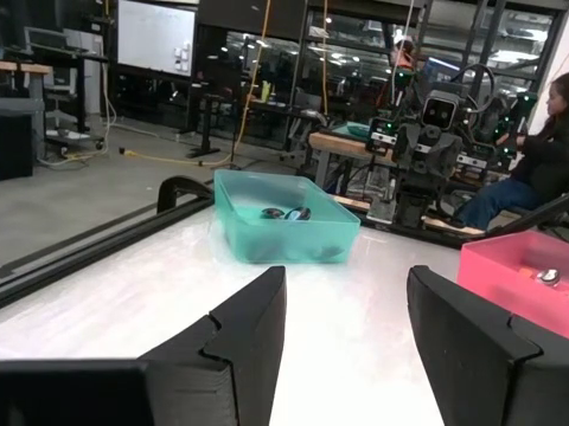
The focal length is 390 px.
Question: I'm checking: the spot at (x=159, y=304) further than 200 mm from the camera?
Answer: yes

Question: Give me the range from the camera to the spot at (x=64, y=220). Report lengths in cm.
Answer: 247.7 cm

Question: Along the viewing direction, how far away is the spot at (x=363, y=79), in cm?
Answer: 437.9 cm

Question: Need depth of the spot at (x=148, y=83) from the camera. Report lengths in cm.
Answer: 508.2 cm

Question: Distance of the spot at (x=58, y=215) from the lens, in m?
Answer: 2.523 m

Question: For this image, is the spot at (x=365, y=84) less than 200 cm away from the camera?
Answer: no

